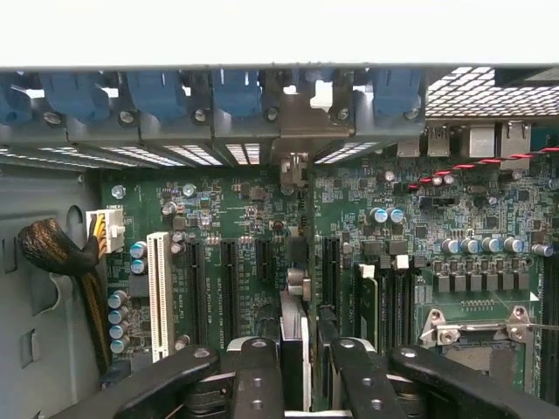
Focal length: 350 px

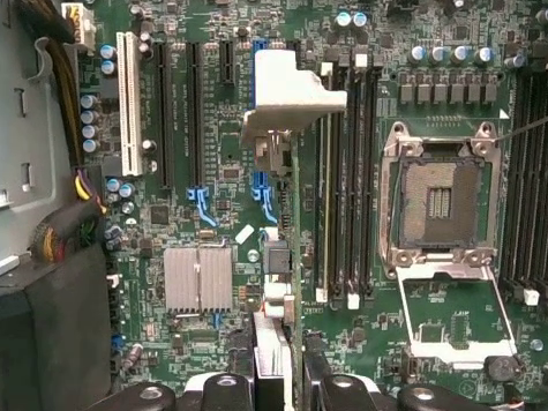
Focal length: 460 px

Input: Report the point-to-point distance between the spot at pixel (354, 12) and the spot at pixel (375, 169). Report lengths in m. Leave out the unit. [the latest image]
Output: 0.098
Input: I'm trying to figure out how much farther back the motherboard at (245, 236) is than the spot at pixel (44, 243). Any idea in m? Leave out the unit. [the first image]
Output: 0.072
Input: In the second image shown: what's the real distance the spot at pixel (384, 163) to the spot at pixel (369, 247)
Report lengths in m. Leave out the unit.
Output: 0.055
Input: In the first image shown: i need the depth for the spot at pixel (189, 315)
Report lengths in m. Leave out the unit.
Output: 0.208
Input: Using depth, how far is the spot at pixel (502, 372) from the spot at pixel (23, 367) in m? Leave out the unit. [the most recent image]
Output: 0.298
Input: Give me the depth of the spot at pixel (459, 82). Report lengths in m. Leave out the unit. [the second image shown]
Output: 0.291
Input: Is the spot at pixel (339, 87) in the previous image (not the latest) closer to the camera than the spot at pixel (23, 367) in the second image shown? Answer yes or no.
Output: yes
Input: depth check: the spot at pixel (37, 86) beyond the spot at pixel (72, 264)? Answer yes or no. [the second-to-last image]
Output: no
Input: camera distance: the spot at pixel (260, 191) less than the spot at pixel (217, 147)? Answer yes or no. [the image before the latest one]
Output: no
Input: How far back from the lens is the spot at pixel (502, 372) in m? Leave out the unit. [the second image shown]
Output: 0.317
